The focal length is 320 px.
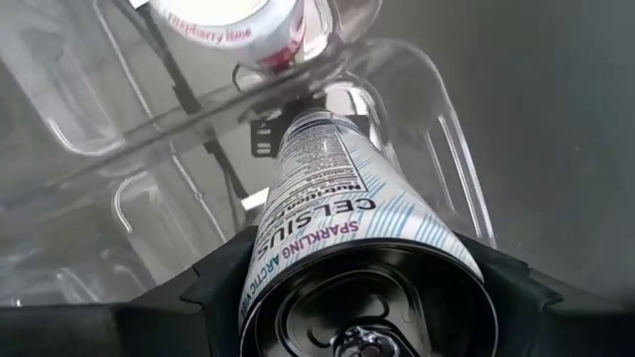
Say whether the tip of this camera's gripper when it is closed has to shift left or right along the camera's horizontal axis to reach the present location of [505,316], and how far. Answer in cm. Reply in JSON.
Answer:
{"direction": "right", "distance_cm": 2.9}

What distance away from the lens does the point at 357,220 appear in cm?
7.1

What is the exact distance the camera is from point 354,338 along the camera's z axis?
7.0 cm

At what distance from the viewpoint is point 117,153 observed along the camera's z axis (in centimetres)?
25.3

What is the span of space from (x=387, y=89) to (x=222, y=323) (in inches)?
8.84

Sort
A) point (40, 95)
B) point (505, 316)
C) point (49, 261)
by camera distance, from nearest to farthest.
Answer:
point (505, 316) < point (40, 95) < point (49, 261)

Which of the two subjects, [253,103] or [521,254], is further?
[521,254]

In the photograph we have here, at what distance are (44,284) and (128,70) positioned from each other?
20.2cm

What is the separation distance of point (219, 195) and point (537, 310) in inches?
9.47

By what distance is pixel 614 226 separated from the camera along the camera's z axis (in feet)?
0.958

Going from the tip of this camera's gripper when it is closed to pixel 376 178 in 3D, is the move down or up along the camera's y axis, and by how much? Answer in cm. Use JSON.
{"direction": "up", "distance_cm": 1.9}

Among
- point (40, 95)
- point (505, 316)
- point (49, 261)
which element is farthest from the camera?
point (49, 261)

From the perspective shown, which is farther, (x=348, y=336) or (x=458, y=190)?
(x=458, y=190)

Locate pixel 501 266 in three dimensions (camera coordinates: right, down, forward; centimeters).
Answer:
(4.3, 2.0, 7.4)

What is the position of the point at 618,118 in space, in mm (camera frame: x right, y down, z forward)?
(253, -52, 269)

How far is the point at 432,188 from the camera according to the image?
27.3 centimetres

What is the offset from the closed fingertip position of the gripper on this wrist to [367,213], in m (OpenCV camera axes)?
(0.001, -0.011, -0.036)

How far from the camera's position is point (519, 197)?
0.281 m

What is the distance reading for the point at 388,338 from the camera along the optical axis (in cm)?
6.9

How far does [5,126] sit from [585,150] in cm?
47.1

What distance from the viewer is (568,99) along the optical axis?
0.861 feet

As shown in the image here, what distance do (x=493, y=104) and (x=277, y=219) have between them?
245 mm

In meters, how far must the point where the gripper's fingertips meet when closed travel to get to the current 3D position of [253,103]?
0.171

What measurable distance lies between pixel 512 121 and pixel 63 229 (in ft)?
1.264

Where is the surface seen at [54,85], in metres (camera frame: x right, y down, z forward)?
(-0.198, -0.071, 0.239)

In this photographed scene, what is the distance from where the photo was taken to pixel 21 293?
279mm
